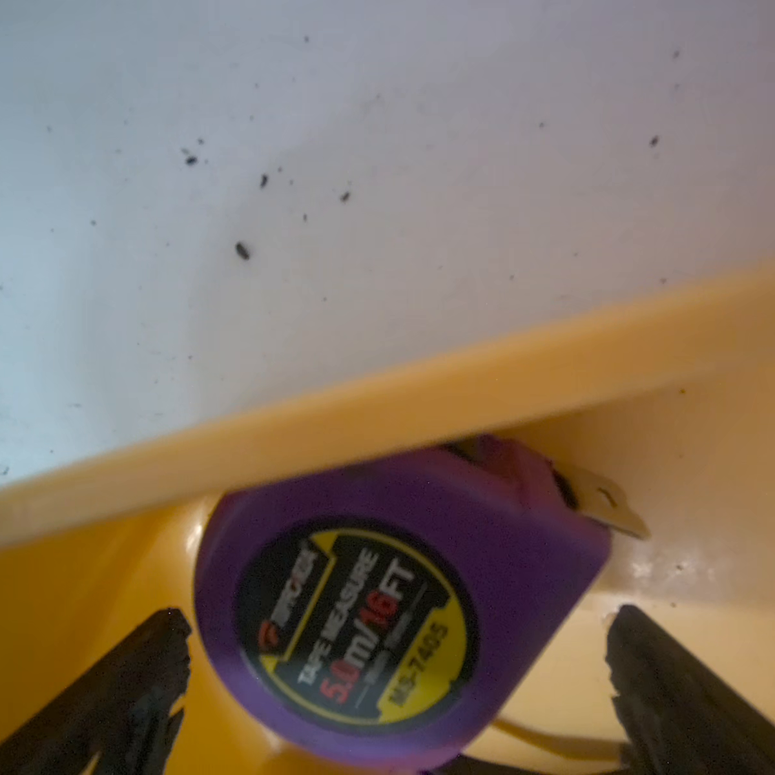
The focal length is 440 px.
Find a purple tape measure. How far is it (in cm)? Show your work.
Pixel: (390, 582)
Edges: (286, 481), (524, 674)
Apparent span = sqrt((524 - 286)^2 + (674 - 481)^2) = 306 px
Actual span: about 5.3 cm
Distance from the camera = focal length * actual span / apparent span = 440 * 5.3 / 306 = 7.6 cm
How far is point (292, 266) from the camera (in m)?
0.100
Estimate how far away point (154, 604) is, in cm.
11.8
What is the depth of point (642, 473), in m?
0.096
